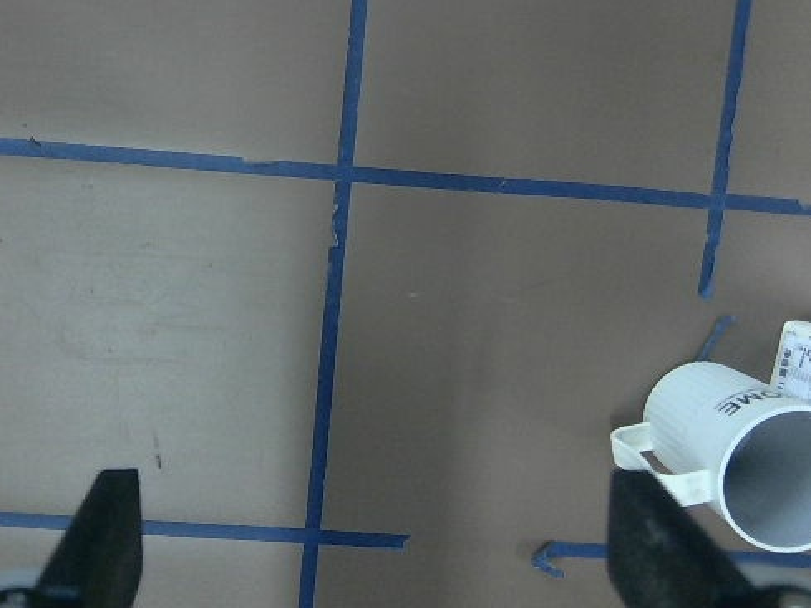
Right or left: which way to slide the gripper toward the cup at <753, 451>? Right.
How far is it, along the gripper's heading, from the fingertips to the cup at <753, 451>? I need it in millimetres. Approx. 308 millimetres.
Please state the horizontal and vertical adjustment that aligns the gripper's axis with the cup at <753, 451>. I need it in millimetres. Right: 262 millimetres / down: 127 millimetres.
